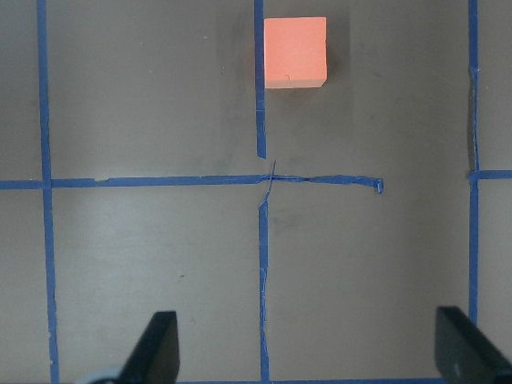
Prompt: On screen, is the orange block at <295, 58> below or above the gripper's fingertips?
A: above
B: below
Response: A

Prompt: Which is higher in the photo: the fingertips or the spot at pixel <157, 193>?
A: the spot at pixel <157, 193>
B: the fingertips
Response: A

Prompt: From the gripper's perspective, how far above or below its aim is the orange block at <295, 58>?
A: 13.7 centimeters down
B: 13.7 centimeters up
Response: B

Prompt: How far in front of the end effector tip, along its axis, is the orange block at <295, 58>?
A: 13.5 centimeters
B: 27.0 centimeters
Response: B

